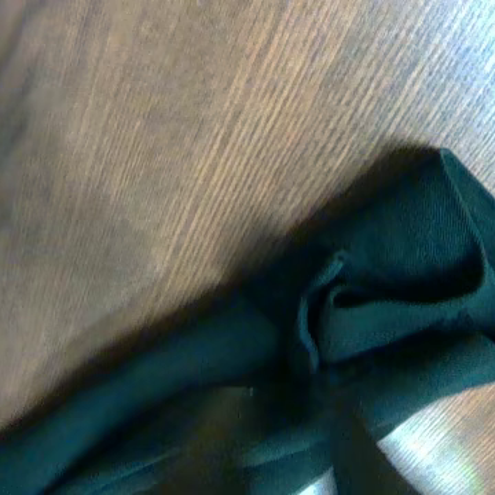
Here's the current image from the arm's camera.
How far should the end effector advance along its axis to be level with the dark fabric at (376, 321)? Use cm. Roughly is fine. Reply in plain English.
8 cm in the pointing direction.

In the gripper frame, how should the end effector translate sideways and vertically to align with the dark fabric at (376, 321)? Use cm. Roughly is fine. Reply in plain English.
Shift 4 cm right and 3 cm down.

